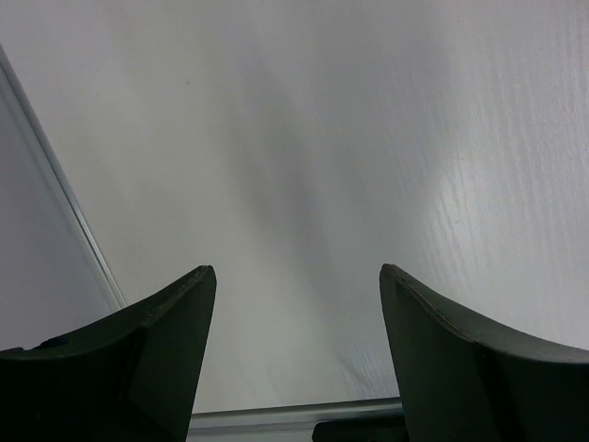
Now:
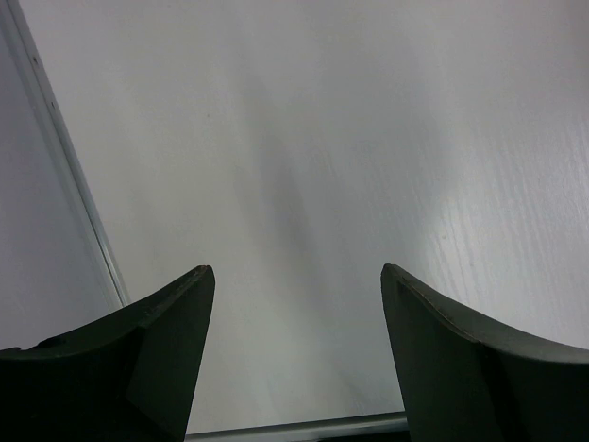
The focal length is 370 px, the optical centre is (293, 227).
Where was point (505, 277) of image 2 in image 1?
[519, 263]
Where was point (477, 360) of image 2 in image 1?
on the gripper
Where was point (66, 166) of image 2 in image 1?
[32, 144]
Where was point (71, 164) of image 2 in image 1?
[37, 142]
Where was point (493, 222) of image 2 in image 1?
[508, 204]
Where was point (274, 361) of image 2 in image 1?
[271, 347]
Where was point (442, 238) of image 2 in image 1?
[450, 222]
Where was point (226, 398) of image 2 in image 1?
[224, 382]
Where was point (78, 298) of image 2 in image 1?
[64, 285]
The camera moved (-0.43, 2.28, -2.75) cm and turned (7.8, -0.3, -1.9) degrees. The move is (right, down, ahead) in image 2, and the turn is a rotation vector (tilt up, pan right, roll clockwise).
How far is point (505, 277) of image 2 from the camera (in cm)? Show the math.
Same point in image 1: (519, 263)
Lens distortion: small
With the camera's turn undone = (519, 263) rotated by (-7.8, 0.3, 1.9) degrees = (525, 323)
Disparity in y = 323 - 277 = 46 px
Pixels from centre = 323 - 227 = 96 px
Depth = (focal length * move down - pixels from centre * move ahead) / disparity = (370 * 2.28 - 96 * (-2.75)) / 46 = (843.6 - (-264)) / 46 = 1107.6 / 46 = 24.1 cm
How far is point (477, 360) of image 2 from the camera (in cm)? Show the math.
Same point in image 1: it moves with the camera, so can't triangulate
Depth by eye ≈ 6.9 cm
